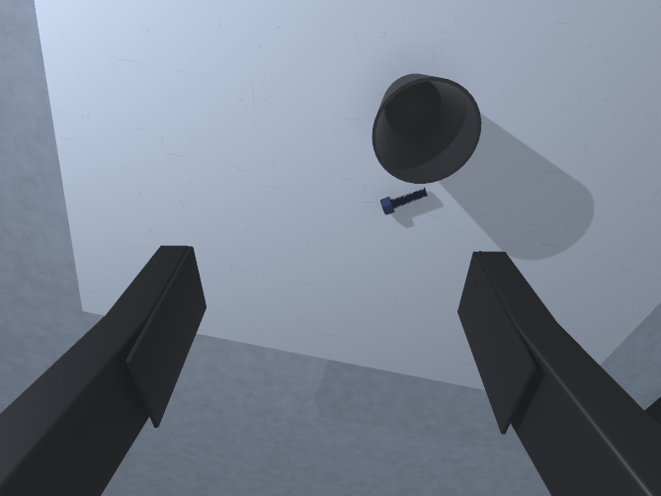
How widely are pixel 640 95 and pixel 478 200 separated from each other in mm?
176

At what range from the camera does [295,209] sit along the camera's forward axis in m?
0.47

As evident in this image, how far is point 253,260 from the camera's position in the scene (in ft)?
1.67

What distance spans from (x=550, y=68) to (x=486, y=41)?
6.8 centimetres

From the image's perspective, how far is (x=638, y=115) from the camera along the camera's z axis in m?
0.39

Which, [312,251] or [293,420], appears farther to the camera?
[293,420]

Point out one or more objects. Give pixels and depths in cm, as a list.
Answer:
- bolt (400,201): 43.6 cm
- cup (425,128): 40.0 cm

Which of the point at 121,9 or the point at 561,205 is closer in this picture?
the point at 121,9

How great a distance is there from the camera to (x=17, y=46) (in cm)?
106.6

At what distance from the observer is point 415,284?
1.707 feet

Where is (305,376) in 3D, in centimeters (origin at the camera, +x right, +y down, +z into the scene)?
(-11.3, 59.2, 180.3)

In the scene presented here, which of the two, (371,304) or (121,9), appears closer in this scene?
(121,9)

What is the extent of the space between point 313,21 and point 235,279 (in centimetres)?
32.4

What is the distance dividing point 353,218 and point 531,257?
229 mm

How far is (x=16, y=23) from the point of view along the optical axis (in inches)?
40.67

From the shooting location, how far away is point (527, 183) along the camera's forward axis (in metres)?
0.43

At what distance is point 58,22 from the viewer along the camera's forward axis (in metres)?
0.36

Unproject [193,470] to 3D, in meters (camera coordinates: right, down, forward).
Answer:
(-0.813, 1.319, 2.337)
